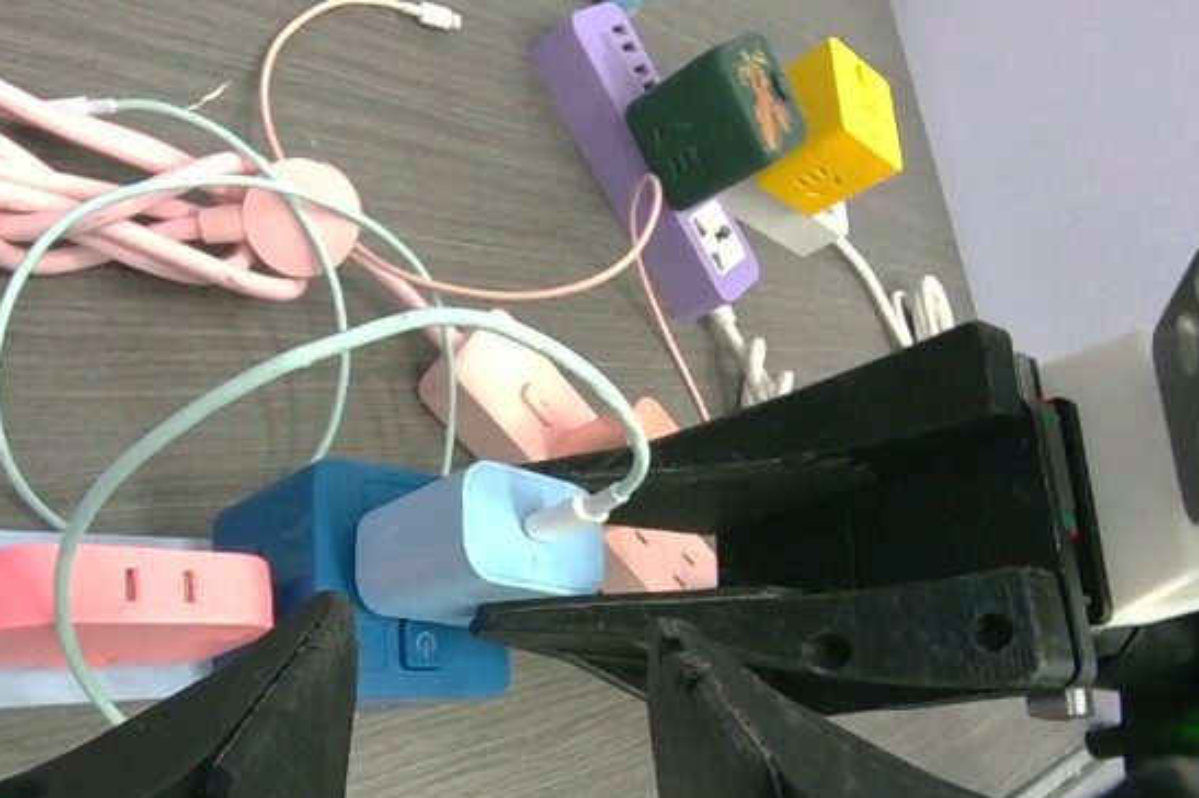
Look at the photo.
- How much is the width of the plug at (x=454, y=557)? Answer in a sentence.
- The physical width of the plug at (x=454, y=557) comes out to 3.0 centimetres.
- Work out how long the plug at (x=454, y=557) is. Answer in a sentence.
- The actual length of the plug at (x=454, y=557) is close to 5.0 centimetres.
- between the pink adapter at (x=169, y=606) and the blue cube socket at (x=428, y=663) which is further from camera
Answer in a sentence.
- Of the pink adapter at (x=169, y=606) and the blue cube socket at (x=428, y=663), the more remote from the camera is the blue cube socket.
